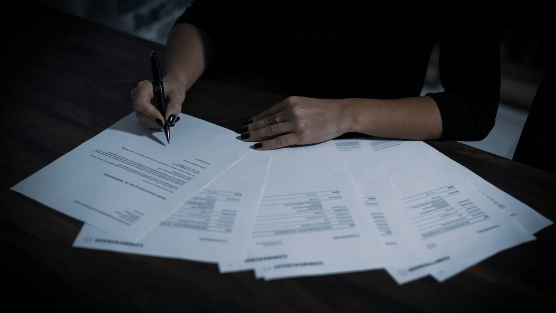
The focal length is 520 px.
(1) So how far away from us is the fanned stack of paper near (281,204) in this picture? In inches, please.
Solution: 25.5 inches
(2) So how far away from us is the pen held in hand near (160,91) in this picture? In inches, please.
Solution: 30.4 inches
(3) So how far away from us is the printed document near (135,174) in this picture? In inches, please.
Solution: 26.5 inches
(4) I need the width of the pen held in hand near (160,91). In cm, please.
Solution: 1.3 centimeters
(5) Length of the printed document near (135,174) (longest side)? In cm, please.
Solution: 30.5 centimeters
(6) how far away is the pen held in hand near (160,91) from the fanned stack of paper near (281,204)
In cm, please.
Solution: 26.8 centimeters
